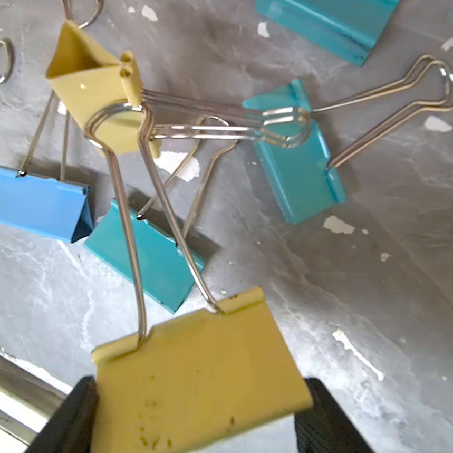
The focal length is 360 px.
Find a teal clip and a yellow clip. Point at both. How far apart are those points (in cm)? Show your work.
Teal clip: pixel (333, 3), depth ~ 13.7 cm
Yellow clip: pixel (209, 379), depth ~ 8.8 cm
Gap in the image plane ~ 12.1 cm
Depth gap = 13.7 - 8.8 = 4.9 cm
Total distance = sqrt(gap in the image plane**2 + depth gap**2) = sqrt(12.1**2 + 4.9**2) = 13.1 cm
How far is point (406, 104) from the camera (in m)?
0.15
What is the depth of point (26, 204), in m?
0.17
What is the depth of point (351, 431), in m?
0.07
